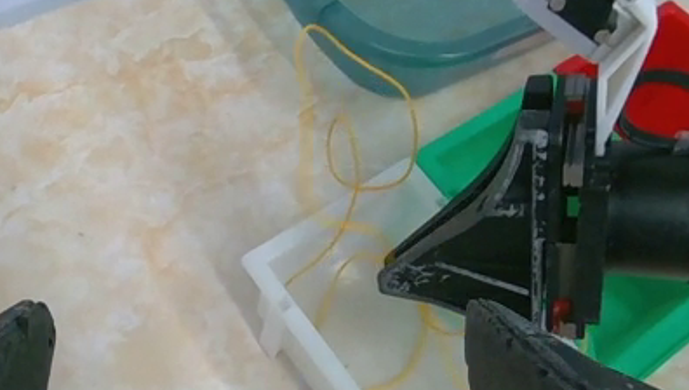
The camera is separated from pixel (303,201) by 516 millimeters.
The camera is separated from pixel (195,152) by 521 millimeters.
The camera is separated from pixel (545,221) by 301 millimeters.
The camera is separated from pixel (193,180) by 510 millimeters.
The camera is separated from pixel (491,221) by 322 millimeters.
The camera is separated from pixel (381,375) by 463 millimeters.
